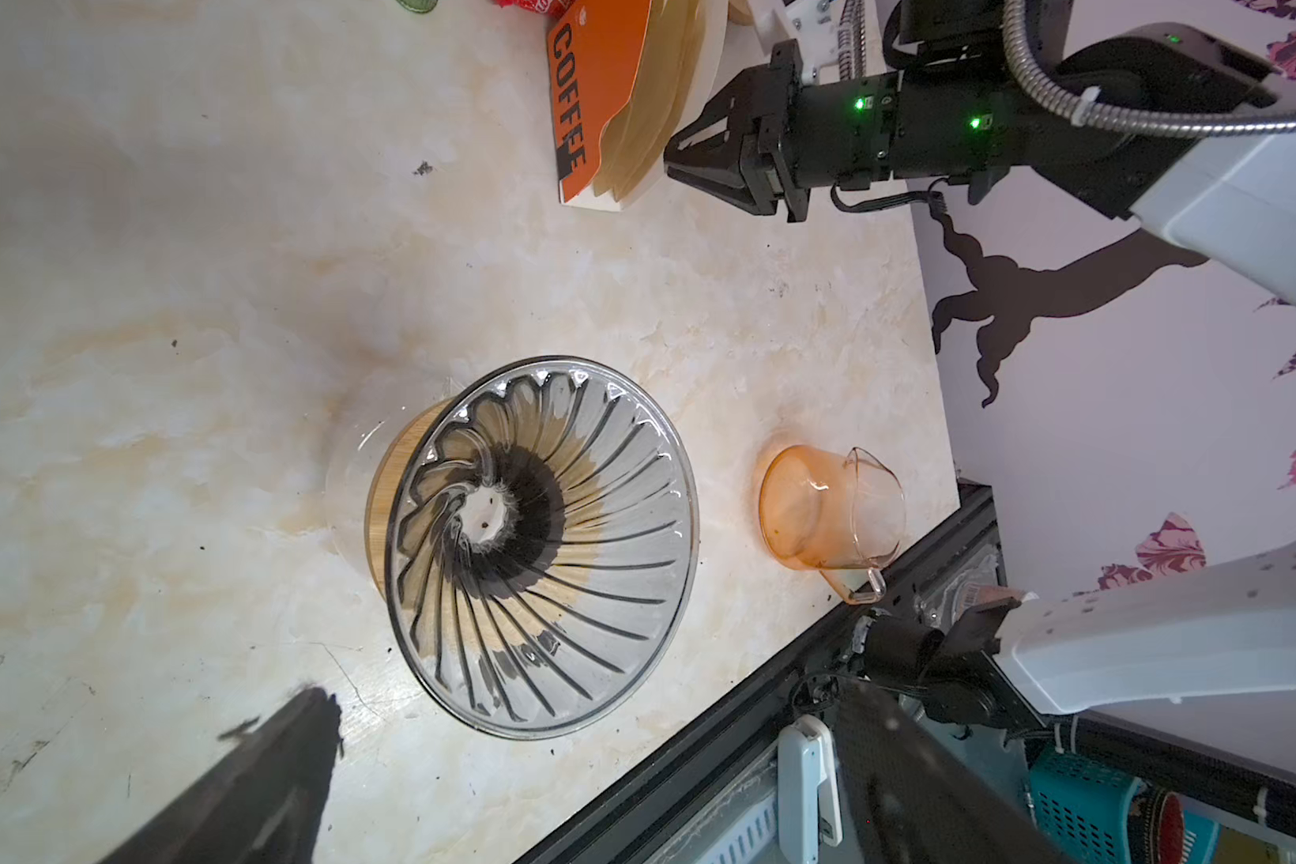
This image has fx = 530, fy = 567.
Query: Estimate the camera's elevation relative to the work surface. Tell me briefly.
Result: The lens's height over the work surface is 0.324 meters.
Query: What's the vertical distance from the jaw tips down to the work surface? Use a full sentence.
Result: The tool tip's height over the work surface is 0.241 meters.
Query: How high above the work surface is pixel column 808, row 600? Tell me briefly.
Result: Pixel column 808, row 600 is 0.000 meters above the work surface.
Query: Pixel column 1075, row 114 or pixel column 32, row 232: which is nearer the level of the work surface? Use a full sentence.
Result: Of pixel column 1075, row 114 and pixel column 32, row 232, pixel column 32, row 232 is lower.
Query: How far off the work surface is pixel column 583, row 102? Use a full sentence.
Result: Measured up from the work surface, pixel column 583, row 102 is at 0.035 meters.
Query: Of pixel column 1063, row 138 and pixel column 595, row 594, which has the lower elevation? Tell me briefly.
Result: The one that's lower is pixel column 595, row 594.
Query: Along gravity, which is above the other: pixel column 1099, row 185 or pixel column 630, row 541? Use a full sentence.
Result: Of pixel column 1099, row 185 and pixel column 630, row 541, pixel column 1099, row 185 is higher.
